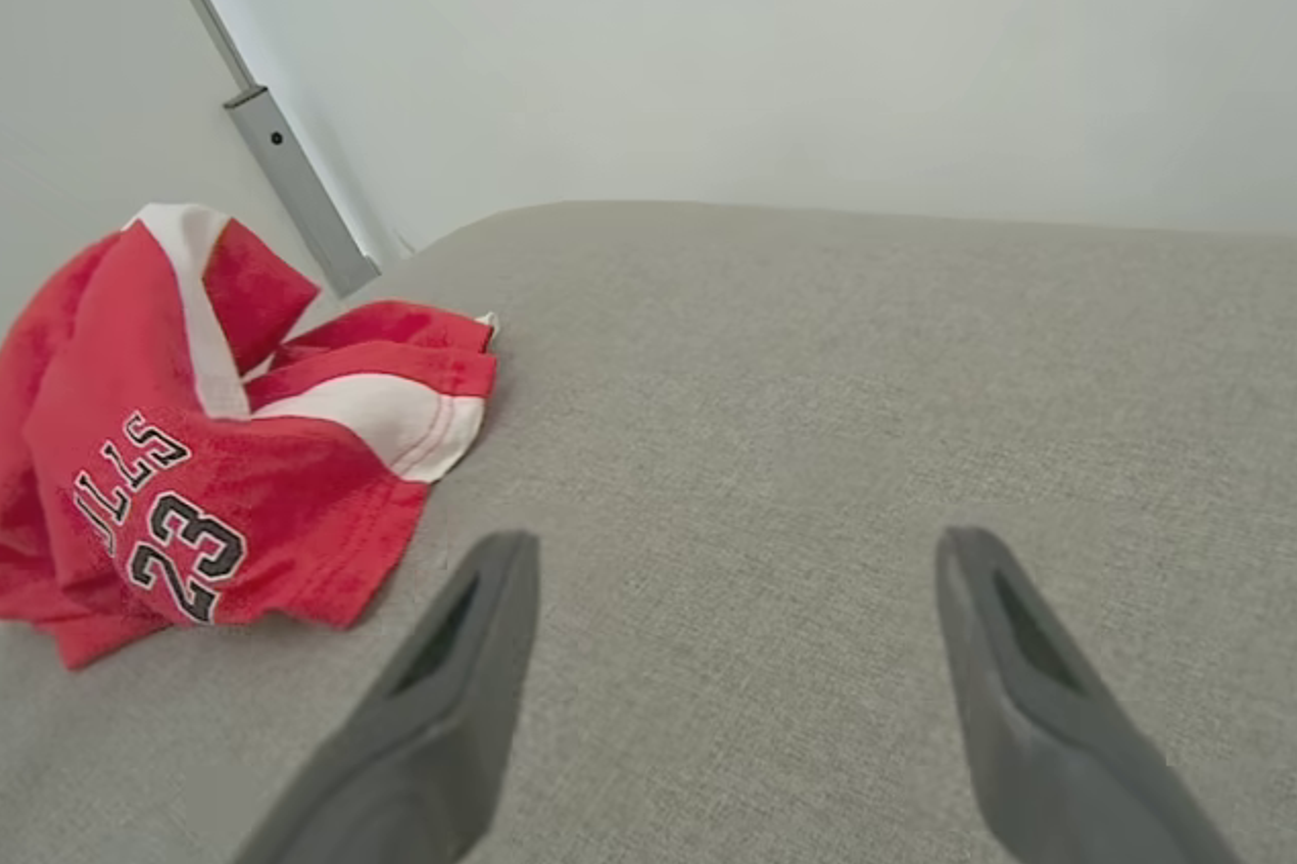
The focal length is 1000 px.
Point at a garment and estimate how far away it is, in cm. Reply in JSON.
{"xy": [203, 458], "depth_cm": 29.9}
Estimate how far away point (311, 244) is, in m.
1.013
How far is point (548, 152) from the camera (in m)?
0.811
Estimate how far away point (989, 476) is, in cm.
28.2
